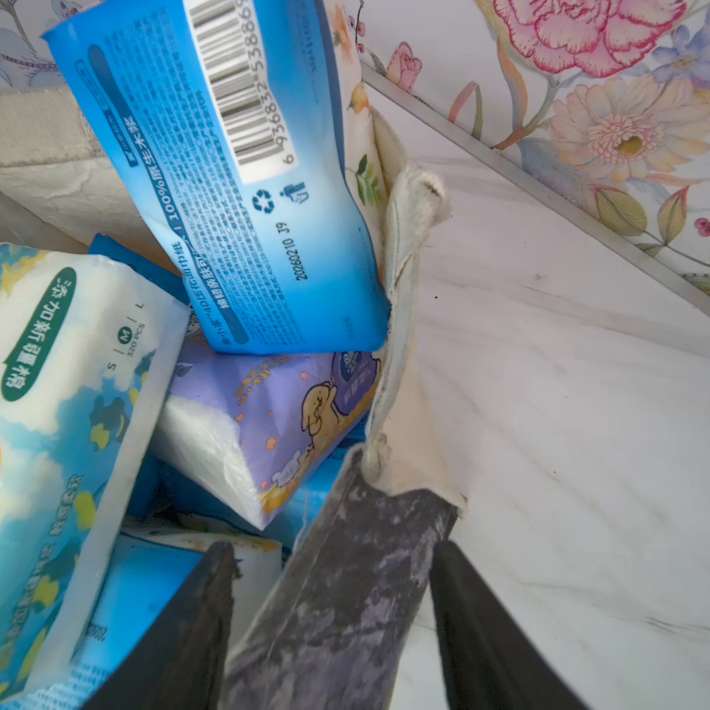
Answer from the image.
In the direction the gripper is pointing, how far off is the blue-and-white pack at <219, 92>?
6.3 cm along the approach axis.
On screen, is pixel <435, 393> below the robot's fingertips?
No.
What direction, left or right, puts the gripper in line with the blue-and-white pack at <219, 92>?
Left, judging by the image.
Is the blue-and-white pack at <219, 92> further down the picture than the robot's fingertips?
No.
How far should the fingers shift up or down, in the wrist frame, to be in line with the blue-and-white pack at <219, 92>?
Offset is 9.6 cm up.
